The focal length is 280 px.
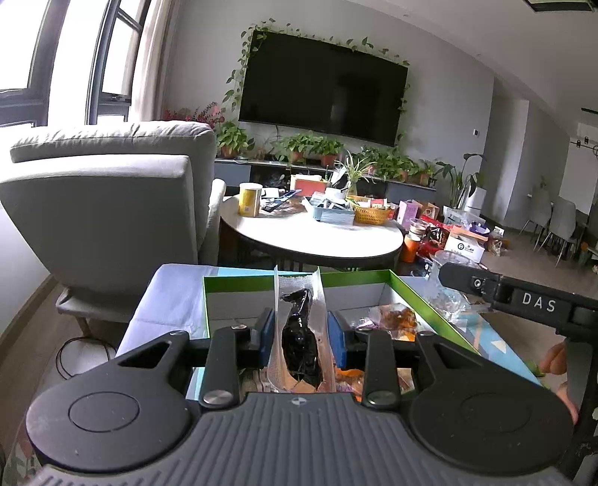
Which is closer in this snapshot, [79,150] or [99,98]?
[79,150]

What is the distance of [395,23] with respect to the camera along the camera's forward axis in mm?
2017

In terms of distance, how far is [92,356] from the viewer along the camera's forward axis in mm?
723

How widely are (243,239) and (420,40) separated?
9.549ft

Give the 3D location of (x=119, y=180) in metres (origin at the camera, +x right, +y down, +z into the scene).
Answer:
(-0.334, -0.131, 0.435)

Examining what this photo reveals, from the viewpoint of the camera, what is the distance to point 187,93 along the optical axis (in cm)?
203.8

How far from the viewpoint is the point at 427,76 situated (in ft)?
7.633

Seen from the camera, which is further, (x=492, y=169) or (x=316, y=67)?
(x=492, y=169)

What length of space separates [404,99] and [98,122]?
2.713 metres

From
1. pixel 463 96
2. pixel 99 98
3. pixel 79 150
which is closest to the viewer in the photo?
pixel 79 150

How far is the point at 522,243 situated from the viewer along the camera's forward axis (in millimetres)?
3030

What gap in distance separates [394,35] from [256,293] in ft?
9.798

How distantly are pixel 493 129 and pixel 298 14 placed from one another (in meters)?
2.956

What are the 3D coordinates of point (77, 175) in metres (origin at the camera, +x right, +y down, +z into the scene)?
(-0.428, -0.145, 0.404)

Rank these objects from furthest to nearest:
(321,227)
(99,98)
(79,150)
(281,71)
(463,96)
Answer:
1. (463,96)
2. (281,71)
3. (99,98)
4. (321,227)
5. (79,150)

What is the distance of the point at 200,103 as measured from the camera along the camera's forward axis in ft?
6.916

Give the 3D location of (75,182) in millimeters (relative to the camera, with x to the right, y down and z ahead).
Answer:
(-442, -135, 412)

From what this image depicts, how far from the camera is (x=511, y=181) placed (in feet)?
10.446

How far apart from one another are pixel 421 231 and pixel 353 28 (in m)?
2.234

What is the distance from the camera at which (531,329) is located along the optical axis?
1.315 meters

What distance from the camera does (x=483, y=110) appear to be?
261.4cm

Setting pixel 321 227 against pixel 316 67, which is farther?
pixel 316 67

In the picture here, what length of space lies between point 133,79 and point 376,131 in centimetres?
226.3
